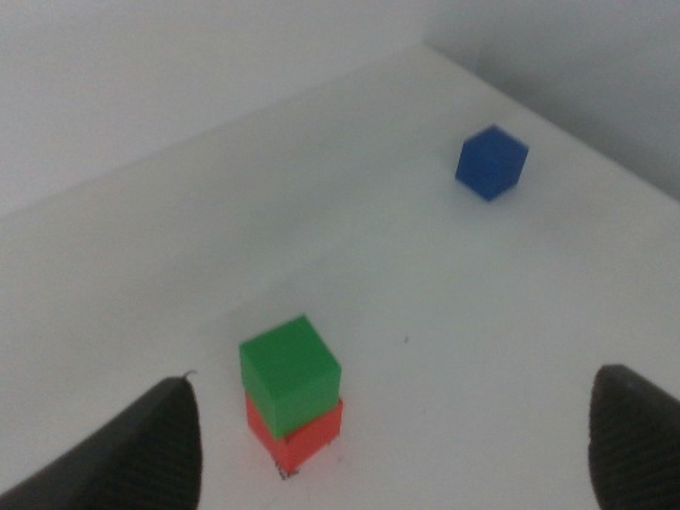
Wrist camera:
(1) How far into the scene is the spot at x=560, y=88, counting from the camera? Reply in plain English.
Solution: In camera coordinates, the spot at x=560, y=88 has a depth of 91.8 centimetres.
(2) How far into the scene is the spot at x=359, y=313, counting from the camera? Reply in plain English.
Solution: In camera coordinates, the spot at x=359, y=313 has a depth of 58.5 centimetres.
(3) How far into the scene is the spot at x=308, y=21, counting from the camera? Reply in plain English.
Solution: In camera coordinates, the spot at x=308, y=21 has a depth of 75.5 centimetres.
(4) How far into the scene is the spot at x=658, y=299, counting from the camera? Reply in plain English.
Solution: In camera coordinates, the spot at x=658, y=299 has a depth of 61.6 centimetres.
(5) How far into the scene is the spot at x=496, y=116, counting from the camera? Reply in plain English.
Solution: In camera coordinates, the spot at x=496, y=116 has a depth of 80.2 centimetres.
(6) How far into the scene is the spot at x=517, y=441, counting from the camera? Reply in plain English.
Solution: In camera coordinates, the spot at x=517, y=441 has a depth of 50.9 centimetres.
